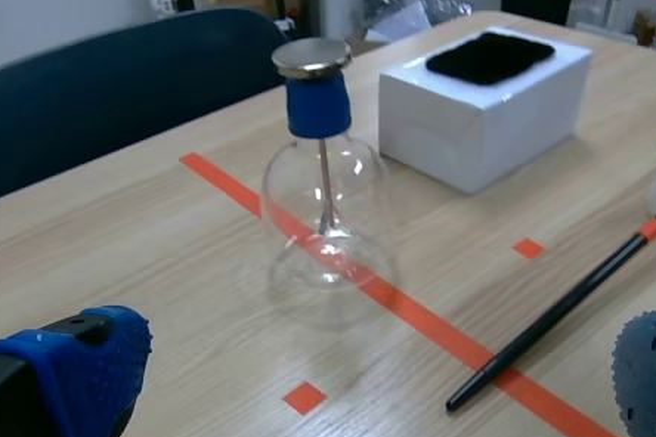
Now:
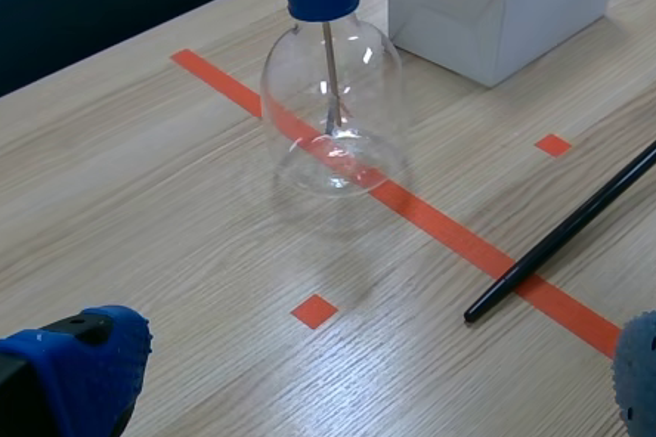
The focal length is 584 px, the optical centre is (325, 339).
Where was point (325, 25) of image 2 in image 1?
[321, 141]
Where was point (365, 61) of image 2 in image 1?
[356, 172]
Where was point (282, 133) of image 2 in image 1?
[280, 231]
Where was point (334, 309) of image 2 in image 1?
[323, 396]
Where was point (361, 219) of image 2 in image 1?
[350, 311]
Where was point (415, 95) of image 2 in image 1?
[403, 199]
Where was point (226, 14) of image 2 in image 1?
[232, 122]
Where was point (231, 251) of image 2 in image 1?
[227, 339]
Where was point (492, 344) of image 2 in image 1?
[472, 433]
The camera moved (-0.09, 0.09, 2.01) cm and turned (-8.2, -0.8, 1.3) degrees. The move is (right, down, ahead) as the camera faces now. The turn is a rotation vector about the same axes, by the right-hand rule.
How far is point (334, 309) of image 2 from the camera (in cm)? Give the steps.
In image 1: (323, 396)
Lens distortion: small
With the camera's turn undone = (323, 396) rotated by (8.2, 0.8, -1.3) degrees = (332, 312)
Shift in y = 312 − 309 = 3 px, too small to triangulate
Estimated depth ≈ 33.2 cm
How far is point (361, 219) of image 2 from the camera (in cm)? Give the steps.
In image 1: (350, 311)
Lens distortion: small
With the camera's turn undone = (350, 311) rotated by (8.2, 0.8, -1.3) degrees = (357, 225)
Shift in y = 225 − 219 = 6 px, too small to triangulate
Estimated depth ≈ 37.4 cm
